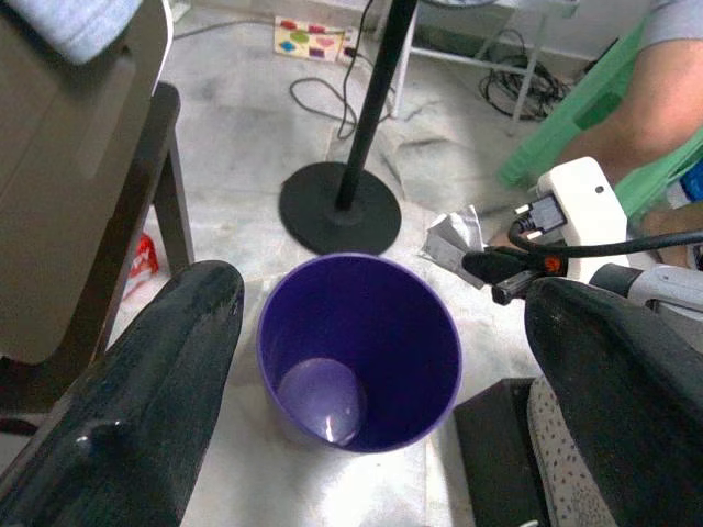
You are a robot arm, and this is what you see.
What's the camera's distance to the point at column 642, row 332? Seen from the camera, the point at column 642, row 332 lies at a depth of 71 mm.
Measured from the camera, is the bin at pixel column 363, row 351 farther than the point at column 665, row 313? Yes or no? Yes
Report the depth value at the point at column 325, row 345. The point at column 325, row 345 appears at a camera distance of 825 mm.
what depth is the point at column 147, row 373 at As far as I can tell, the point at column 147, row 373 is 61 mm from the camera.
Along the camera's viewing axis, how much farther is the point at column 668, row 102 than the point at column 194, row 326? From the viewpoint, the point at column 668, row 102 is farther than the point at column 194, row 326 by approximately 681 mm.
